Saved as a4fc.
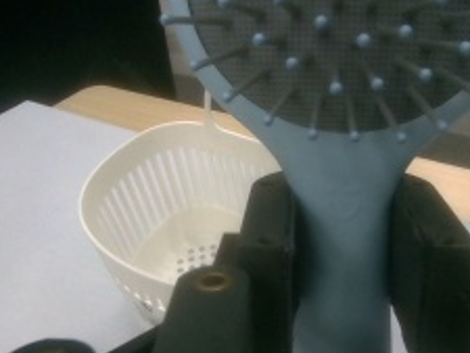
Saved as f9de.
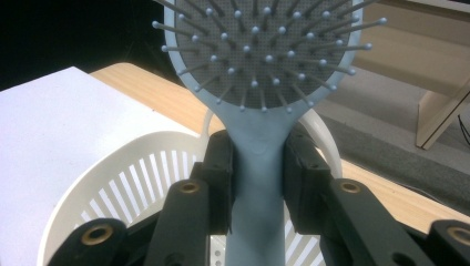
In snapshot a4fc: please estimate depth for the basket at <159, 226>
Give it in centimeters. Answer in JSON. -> {"answer_cm": 33.8}
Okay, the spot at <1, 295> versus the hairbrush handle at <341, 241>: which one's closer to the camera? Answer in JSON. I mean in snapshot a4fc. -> {"answer": "hairbrush handle at <341, 241>"}
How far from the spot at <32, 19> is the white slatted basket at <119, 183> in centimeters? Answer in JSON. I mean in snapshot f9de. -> {"answer_cm": 108.2}
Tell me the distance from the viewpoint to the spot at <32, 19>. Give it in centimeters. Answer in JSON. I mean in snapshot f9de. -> {"answer_cm": 88.6}
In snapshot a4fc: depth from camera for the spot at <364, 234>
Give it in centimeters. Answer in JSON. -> {"answer_cm": 8.7}
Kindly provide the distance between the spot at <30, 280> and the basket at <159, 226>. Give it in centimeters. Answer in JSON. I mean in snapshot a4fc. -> {"answer_cm": 11.0}
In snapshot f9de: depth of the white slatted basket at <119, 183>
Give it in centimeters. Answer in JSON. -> {"answer_cm": 16.6}
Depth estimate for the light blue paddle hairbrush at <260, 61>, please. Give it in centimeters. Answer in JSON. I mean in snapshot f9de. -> {"answer_cm": 8.0}
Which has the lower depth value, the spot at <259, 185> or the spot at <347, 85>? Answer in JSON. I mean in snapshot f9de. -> {"answer": "spot at <259, 185>"}
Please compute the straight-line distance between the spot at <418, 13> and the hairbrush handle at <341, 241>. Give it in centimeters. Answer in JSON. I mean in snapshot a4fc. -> {"answer_cm": 4.4}
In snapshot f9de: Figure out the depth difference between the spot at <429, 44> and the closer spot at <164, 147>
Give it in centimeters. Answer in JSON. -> {"answer_cm": 94.3}
